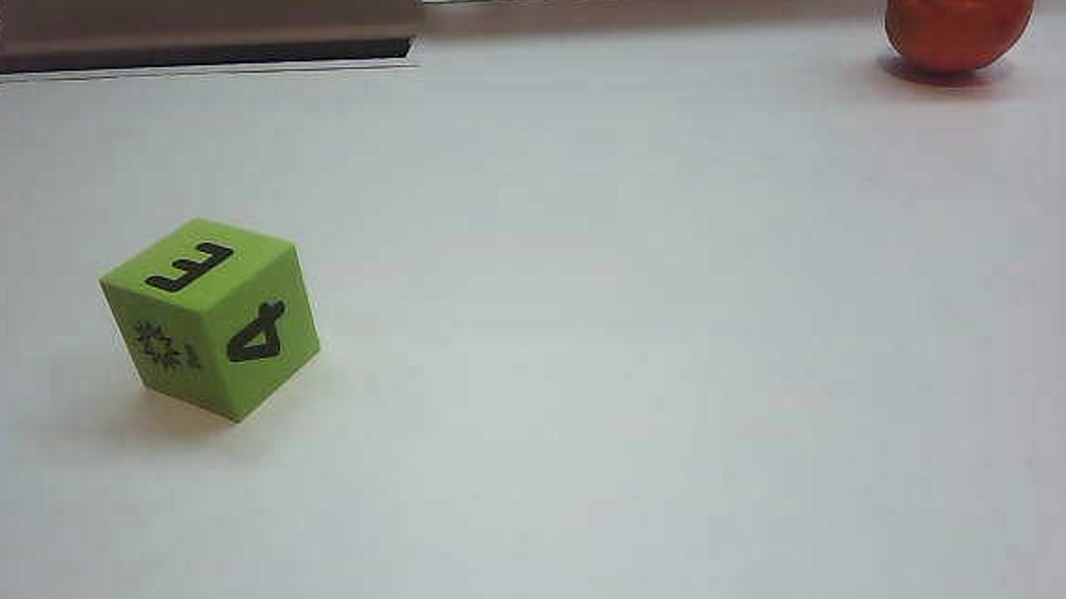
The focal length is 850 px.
(1) Starting your eye at the orange ball at (960, 2) in the image and moving it to the green block at (210, 305), does your gaze move left or right?
Solution: Left
(2) To avoid crossing, the arm entering from the image's right edge should take which object, the green block at (210, 305) or the orange ball at (960, 2)?
Solution: The orange ball
(3) Which statement about distance from the camera is true: the green block at (210, 305) is nearer or the orange ball at (960, 2) is nearer?
Solution: The green block is nearer
